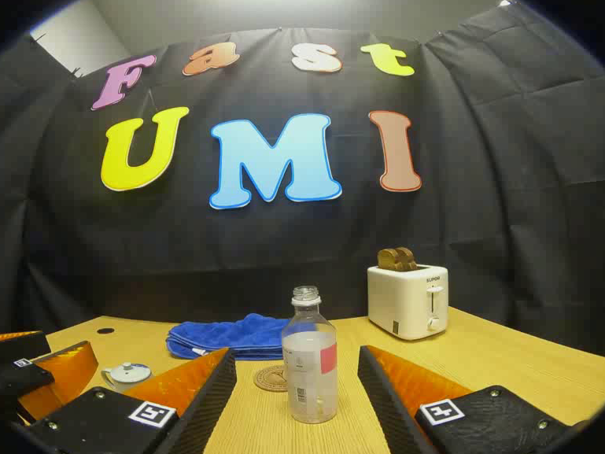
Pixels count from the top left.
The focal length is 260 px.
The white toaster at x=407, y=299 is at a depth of 439mm.
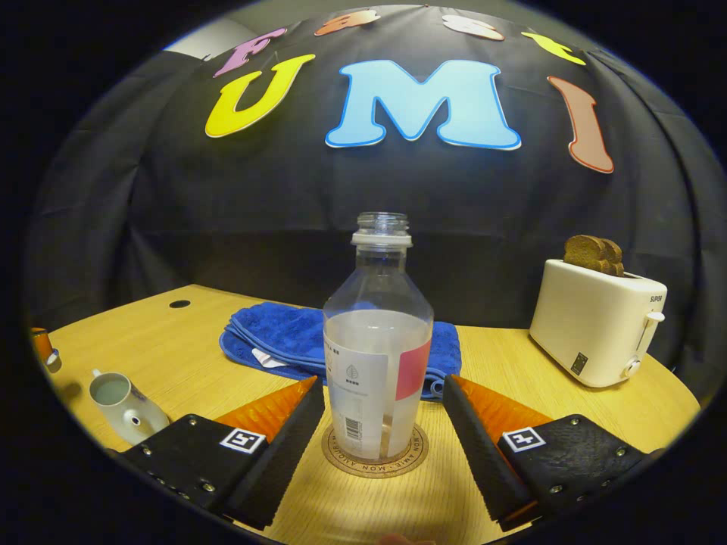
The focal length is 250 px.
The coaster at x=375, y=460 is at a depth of 120mm.
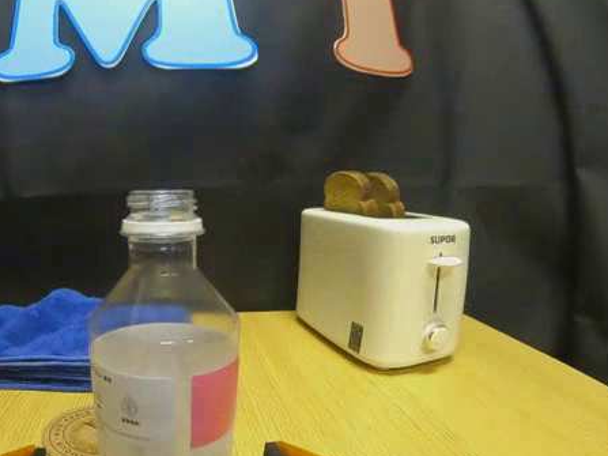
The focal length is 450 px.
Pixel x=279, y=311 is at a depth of 601mm.
